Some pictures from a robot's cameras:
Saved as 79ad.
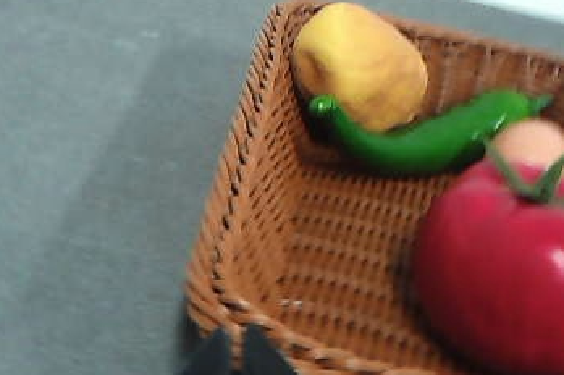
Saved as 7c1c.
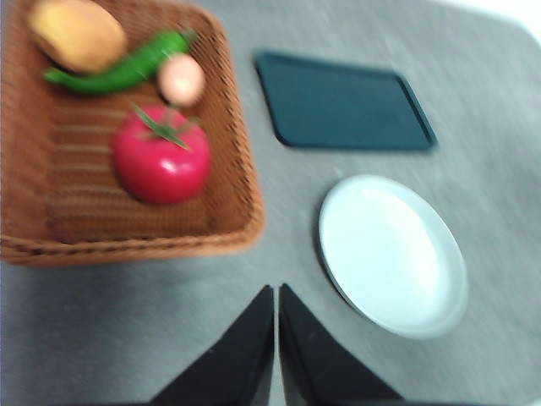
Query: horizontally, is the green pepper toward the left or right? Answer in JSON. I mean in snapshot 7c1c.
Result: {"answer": "left"}
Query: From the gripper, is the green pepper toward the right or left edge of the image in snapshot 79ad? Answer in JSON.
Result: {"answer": "right"}
